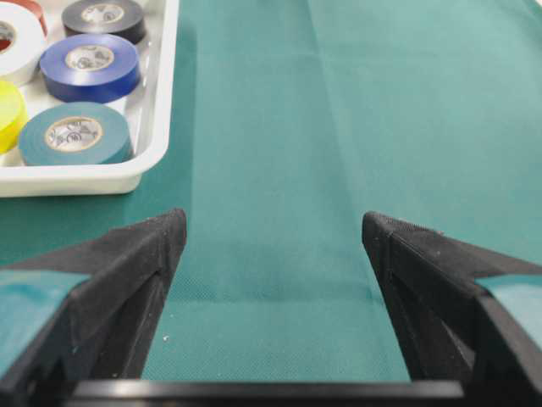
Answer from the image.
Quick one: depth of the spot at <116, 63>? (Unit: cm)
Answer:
43.3 cm.
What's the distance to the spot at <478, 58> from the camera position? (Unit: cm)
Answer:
50.8 cm.
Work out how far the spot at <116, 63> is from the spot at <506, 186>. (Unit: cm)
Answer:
30.9 cm.
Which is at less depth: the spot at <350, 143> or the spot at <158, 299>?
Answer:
The spot at <158, 299>.
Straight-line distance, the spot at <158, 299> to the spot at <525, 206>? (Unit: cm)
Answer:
30.7 cm.
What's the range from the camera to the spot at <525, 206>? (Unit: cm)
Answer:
37.3 cm.
